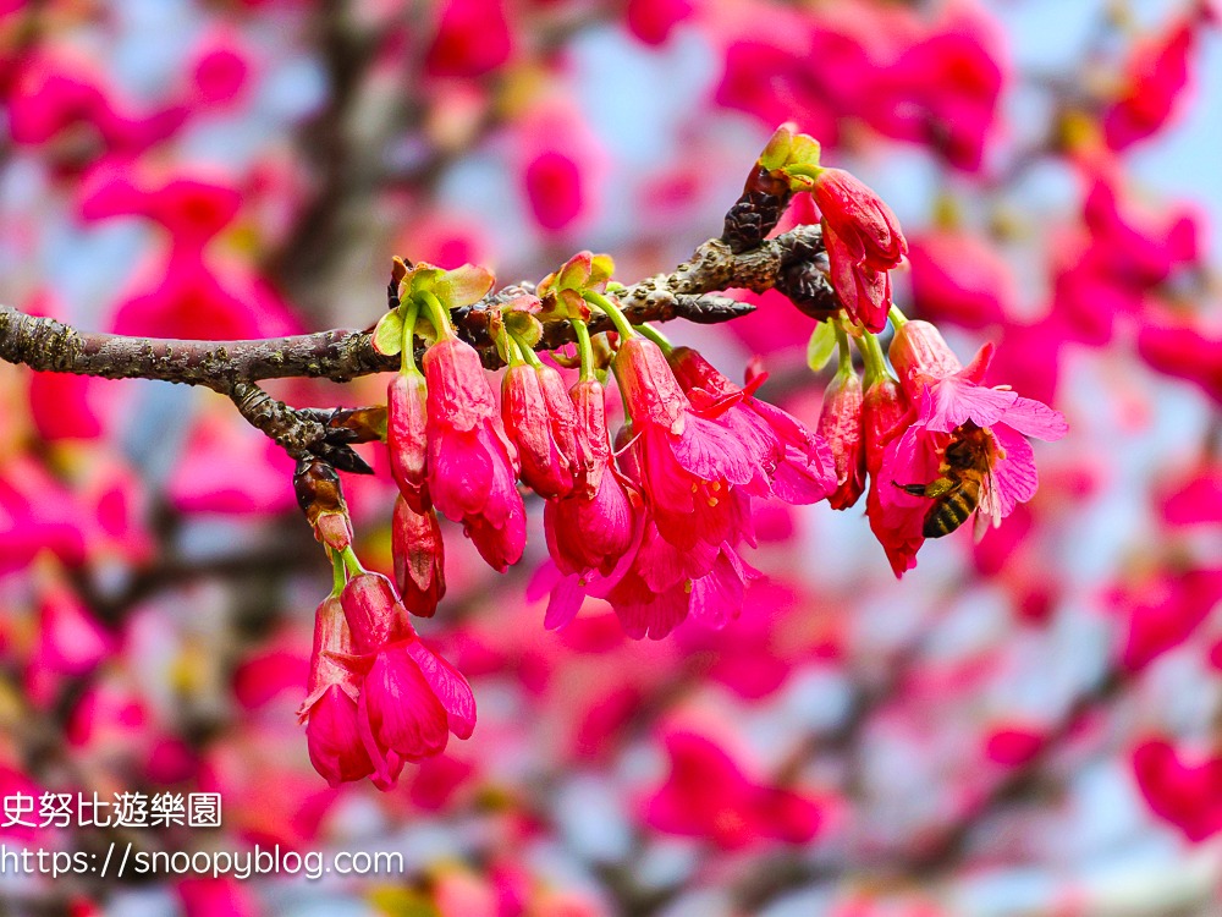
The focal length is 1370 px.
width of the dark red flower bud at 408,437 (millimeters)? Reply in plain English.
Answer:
It's about 4 millimeters across.
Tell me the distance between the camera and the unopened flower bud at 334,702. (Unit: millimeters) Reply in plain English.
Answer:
Somewhere near 152 millimeters.
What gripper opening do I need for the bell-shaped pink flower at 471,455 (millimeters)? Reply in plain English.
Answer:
My estimate is 9 millimeters.
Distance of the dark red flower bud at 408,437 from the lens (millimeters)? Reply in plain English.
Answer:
Maybe 145 millimeters.
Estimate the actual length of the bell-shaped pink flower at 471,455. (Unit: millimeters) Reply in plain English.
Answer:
24 millimeters or so.
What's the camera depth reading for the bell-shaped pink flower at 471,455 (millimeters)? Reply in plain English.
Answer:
Maybe 142 millimeters.
